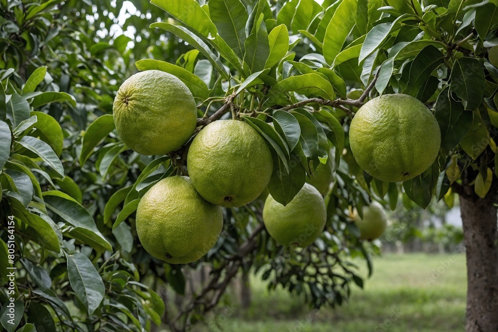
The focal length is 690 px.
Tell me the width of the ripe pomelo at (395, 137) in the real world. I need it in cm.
14.3 centimeters

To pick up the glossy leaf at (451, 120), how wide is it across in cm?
5.7 centimeters

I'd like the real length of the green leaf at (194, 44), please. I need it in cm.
14.0 centimeters

